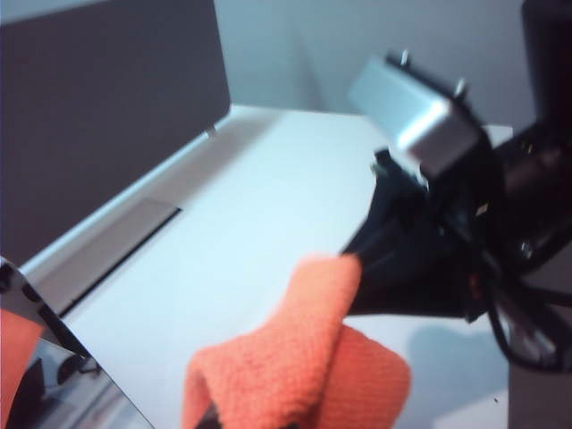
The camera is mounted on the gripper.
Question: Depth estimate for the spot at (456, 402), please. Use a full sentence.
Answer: The range from the camera to the spot at (456, 402) is 42.5 cm.

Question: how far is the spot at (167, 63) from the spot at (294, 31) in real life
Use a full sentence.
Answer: The distance from the spot at (294, 31) to the spot at (167, 63) is 50.2 cm.

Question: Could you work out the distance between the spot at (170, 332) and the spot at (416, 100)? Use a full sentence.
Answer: The straight-line distance between the spot at (170, 332) and the spot at (416, 100) is 46.9 cm.

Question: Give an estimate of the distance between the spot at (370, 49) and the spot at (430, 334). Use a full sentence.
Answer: The spot at (370, 49) and the spot at (430, 334) sit about 88.6 cm from each other.

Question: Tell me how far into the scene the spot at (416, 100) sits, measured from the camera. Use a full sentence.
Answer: The photo places the spot at (416, 100) at a depth of 16.4 cm.

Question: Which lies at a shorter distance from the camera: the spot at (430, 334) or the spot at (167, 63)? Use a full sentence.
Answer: Of the spot at (430, 334) and the spot at (167, 63), the one in front from the camera's view is the spot at (430, 334).

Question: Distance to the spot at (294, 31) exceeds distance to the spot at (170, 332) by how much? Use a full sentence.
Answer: From the viewpoint, the spot at (294, 31) is farther than the spot at (170, 332) by approximately 66.5 cm.

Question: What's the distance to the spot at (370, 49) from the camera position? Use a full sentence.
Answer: In camera coordinates, the spot at (370, 49) has a depth of 113.8 cm.

